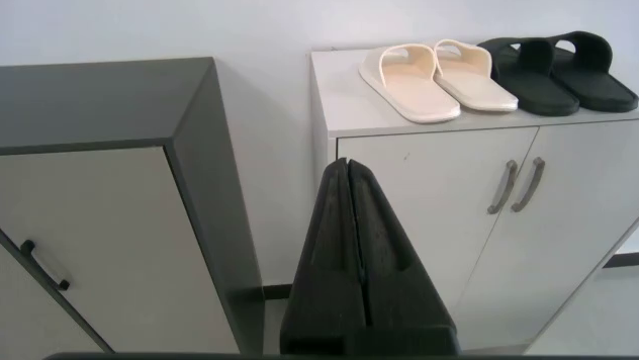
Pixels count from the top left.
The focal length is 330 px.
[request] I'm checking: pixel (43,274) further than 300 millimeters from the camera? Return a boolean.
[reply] true
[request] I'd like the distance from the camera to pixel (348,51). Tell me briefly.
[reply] It's about 545 millimeters away.
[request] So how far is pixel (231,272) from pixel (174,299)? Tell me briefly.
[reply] It's about 94 millimeters.
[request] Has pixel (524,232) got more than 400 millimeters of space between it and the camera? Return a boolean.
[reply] true
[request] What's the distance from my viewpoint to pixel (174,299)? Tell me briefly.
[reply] That's 499 millimeters.
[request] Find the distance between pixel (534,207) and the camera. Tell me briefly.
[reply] It's about 450 millimeters away.
